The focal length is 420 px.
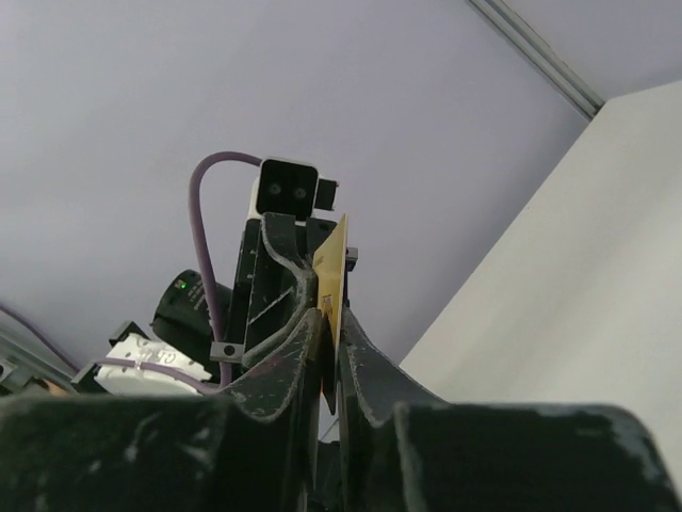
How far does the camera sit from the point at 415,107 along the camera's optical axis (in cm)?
79.2

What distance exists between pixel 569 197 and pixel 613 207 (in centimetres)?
10.7

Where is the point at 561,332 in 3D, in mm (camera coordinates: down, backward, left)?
(89, -506, -269)

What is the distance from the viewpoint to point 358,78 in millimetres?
770

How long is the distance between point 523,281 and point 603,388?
243mm

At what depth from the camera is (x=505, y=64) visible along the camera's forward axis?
80.0cm

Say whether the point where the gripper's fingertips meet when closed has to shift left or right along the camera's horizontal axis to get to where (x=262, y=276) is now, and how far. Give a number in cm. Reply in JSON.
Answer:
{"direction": "left", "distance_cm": 4.3}

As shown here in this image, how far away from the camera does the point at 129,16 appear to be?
700 mm

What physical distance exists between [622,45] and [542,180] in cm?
26.3

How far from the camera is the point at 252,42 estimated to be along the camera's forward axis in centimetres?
73.5

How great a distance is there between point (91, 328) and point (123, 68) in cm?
47.0

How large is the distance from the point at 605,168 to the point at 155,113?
29.66 inches

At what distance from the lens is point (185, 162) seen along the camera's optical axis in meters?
0.751

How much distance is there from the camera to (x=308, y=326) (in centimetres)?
12.0

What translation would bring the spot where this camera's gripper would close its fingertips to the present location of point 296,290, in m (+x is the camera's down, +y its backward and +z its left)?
(-0.007, -0.033, 0.015)

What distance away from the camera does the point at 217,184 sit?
760 mm

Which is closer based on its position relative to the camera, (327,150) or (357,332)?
(357,332)

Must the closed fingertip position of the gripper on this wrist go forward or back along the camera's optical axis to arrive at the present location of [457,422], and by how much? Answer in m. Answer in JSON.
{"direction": "back", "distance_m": 0.116}

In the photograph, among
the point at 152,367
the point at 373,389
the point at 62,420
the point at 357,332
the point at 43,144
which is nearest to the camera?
the point at 62,420

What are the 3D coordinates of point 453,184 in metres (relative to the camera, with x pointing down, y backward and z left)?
(-0.149, -0.824, -0.222)

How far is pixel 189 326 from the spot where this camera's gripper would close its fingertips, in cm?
20.0

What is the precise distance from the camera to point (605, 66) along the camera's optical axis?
713 mm

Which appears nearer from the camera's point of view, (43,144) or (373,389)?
(373,389)

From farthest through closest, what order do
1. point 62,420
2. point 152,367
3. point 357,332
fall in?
1. point 152,367
2. point 357,332
3. point 62,420

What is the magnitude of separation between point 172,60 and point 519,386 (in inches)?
29.49

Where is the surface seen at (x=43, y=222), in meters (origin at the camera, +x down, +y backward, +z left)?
(-0.066, -0.732, 0.528)

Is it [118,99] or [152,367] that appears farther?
[118,99]
